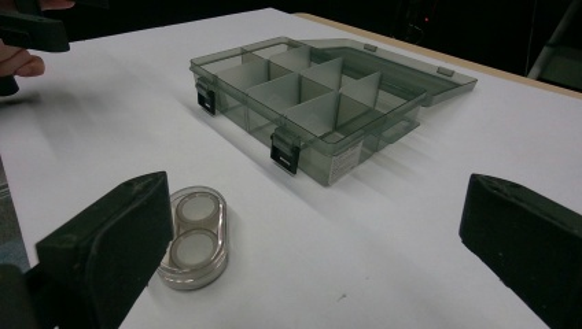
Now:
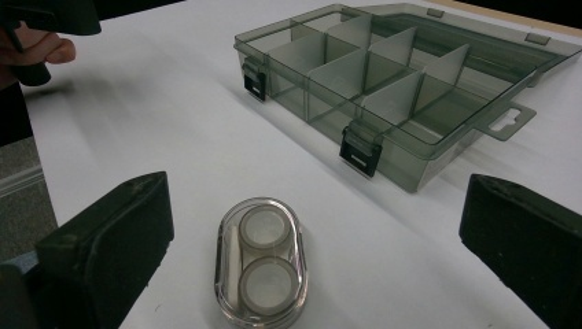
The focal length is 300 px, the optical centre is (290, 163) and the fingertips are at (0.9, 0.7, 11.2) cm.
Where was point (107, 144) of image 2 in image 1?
[69, 147]
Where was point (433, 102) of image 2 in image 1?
[354, 118]
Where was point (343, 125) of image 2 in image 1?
[271, 132]
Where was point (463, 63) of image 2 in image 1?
[378, 87]
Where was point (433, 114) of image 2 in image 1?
[351, 126]
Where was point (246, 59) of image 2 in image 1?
[198, 79]
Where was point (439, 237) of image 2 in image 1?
[342, 219]
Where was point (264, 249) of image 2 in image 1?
[195, 224]
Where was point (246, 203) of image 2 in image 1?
[185, 190]
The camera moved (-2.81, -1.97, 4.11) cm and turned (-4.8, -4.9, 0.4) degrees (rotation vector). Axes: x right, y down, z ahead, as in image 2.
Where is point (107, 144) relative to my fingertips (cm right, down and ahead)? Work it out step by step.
In image 1: (69, 147)
Lens distortion: small
Corrected for the turn = (69, 147) rotated by (4.8, 4.9, -0.4) degrees = (105, 125)
Shift in y = 125 - 144 = -19 px
Pixels from centre = 125 - 163 = -38 px
Depth = (focal length · move down - pixels from centre · move ahead) / shift = (300 · (-1.97) - (-38) · 4.11) / (-19) = (-591 - (-156.18)) / (-19) = -434.82 / (-19) = 22.9 cm
Right of the camera = (x - centre x) · depth / focal length = (107 - 290) · 22.9 / 300 = -14.0 cm
Down from the camera = (y - centre y) · depth / focal length = (144 - 163) · 22.9 / 300 = -1.5 cm
Offset = (right, down, depth) - fingertips = (-14.0, -1.5, 22.9) - (0.9, 0.7, 11.2) = (-14.9, -2.2, 11.7) cm
Would closing now pinch that exact spot? no
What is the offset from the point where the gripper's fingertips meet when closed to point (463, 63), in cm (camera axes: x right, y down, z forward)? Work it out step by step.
In image 1: (378, 87)
Lens distortion: small
Corrected for the turn = (378, 87) rotated by (4.8, 4.9, -0.4) degrees = (409, 56)
Shift in x = 409 - 463 = -54 px
Pixels from centre = 409 - 290 = 119 px
Depth = (focal length · move right - pixels from centre · move ahead) / shift = (300 · (-2.81) - 119 · 4.11) / (-54) = (-843 - 489.09) / (-54) = -1332.09 / (-54) = 24.7 cm
Right of the camera ≈ 14.4 cm
Down from the camera ≈ -8.3 cm
Offset = (right, down, depth) - fingertips = (14.4, -8.3, 24.7) - (0.9, 0.7, 11.2) = (13.5, -9.0, 13.5) cm
Would closing now pinch that exact spot? no
